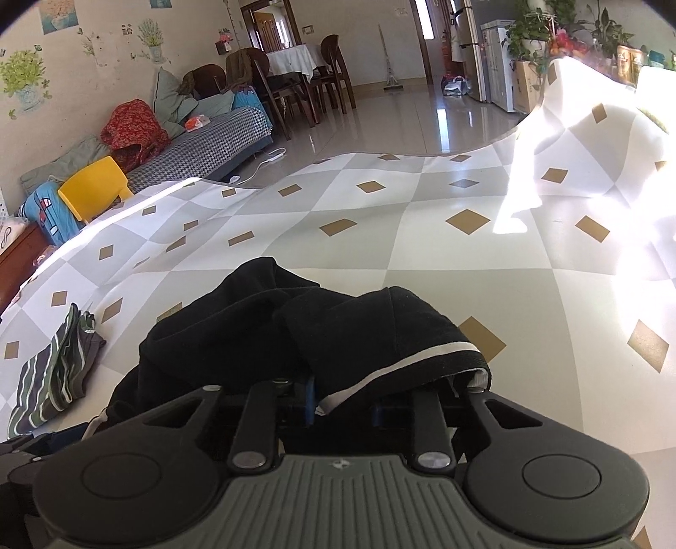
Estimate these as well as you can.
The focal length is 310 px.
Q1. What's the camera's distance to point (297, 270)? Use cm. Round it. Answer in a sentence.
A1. In camera coordinates, point (297, 270) has a depth of 36 cm.

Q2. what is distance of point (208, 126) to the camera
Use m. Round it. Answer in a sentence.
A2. From the viewpoint of this photo, point (208, 126) is 1.57 m away.

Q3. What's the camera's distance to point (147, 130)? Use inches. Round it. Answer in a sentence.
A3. Looking through the camera, point (147, 130) is about 49 in away.

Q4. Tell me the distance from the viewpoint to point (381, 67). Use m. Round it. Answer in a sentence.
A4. From the lens, point (381, 67) is about 3.70 m away.

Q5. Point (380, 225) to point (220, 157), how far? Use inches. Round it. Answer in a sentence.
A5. The 3D distance between point (380, 225) and point (220, 157) comes to 60 in.

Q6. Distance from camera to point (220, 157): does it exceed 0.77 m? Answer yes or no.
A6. yes

